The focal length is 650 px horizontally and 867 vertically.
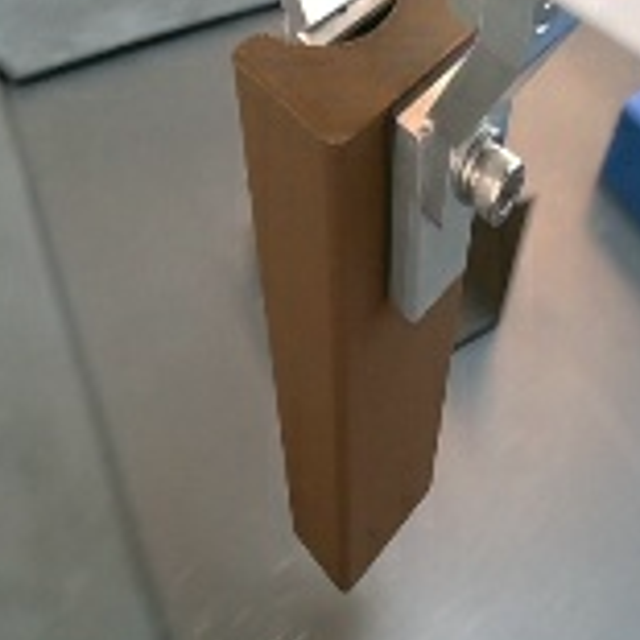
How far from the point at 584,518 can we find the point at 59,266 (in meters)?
0.315

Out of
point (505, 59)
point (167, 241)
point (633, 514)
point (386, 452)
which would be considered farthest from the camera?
point (167, 241)

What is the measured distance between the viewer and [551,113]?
0.476 metres

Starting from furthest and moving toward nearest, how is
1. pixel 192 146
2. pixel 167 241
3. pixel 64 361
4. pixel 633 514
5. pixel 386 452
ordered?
pixel 192 146
pixel 167 241
pixel 64 361
pixel 633 514
pixel 386 452

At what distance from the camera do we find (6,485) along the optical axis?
0.270 metres

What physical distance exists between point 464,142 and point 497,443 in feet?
0.786

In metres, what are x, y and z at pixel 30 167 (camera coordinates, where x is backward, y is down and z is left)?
(-0.437, -0.075, 0.189)

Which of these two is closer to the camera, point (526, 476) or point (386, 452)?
point (386, 452)

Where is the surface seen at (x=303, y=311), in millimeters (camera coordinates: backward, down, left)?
(-152, -1, 4)

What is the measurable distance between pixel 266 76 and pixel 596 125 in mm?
413

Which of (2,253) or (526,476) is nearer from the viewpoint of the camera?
(526,476)

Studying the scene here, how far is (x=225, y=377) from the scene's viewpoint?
1.169ft

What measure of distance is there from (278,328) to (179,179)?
0.289m

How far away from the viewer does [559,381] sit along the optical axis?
0.357 meters

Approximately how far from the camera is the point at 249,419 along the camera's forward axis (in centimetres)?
34.3

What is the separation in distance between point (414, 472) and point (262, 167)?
0.353 ft

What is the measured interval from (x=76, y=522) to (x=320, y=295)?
189mm

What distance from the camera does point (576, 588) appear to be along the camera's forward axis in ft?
0.977

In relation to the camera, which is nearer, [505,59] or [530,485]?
[505,59]

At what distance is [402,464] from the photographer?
20.4 cm

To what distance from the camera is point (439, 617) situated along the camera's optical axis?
291mm

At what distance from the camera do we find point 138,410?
1.131ft

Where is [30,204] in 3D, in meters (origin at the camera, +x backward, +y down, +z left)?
(-0.406, -0.053, 0.176)
